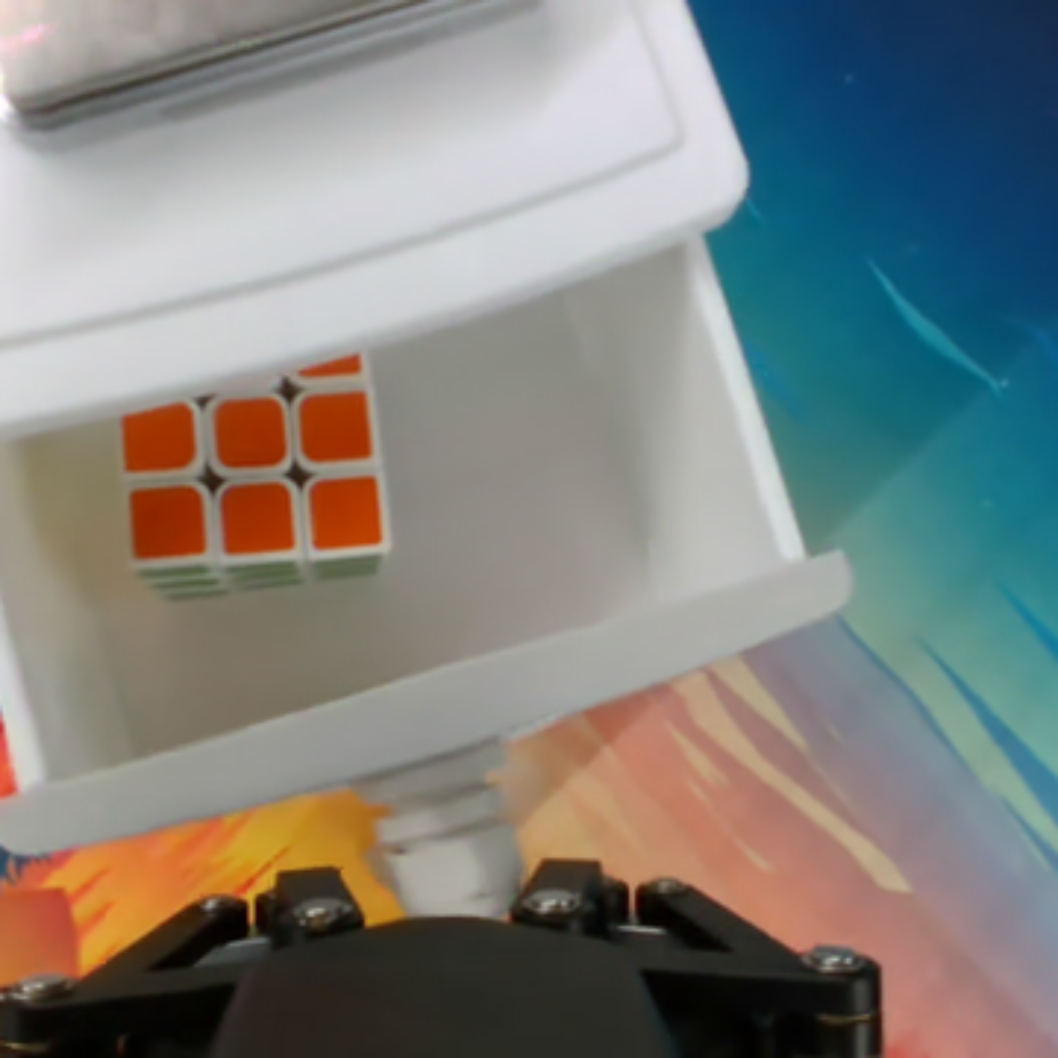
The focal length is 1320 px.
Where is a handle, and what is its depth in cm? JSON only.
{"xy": [436, 830], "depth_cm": 26.1}
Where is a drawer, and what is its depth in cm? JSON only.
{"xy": [374, 636], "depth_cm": 33.4}
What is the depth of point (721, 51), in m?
0.475
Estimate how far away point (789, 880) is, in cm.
43.3
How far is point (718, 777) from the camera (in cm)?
43.6
